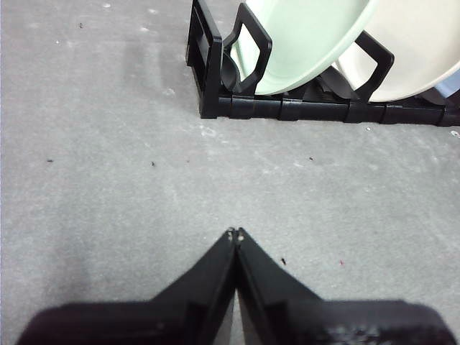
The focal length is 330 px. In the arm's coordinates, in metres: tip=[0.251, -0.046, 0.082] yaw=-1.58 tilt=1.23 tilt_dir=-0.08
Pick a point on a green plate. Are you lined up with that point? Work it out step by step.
Green plate: at (306, 40)
Spot straight below the gripper: (207, 325)
Offset right in the picture ≈ 0.068 m
Offset up in the picture ≈ 0.243 m
Picture right, in the arm's axes = (cos(yaw), sin(yaw)) = (cos(-1.58), sin(-1.58)) = (-0.009, -1.000)
Picture up, in the arm's axes = (-sin(yaw), cos(yaw)) = (1.000, -0.009)
Move = offset right · picture right + offset up · picture up = 0.068 · (-0.009, -1.000) + 0.243 · (1.000, -0.009) = (0.242, -0.070) m
New position = tip + move = (0.251, -0.046) + (0.242, -0.070) = (0.493, -0.116) m
Distance to move = √(0.242² + (-0.070)²) = 0.252 m
Lined up (within 0.02 m)? 0.252 ≥ 0.02, so no
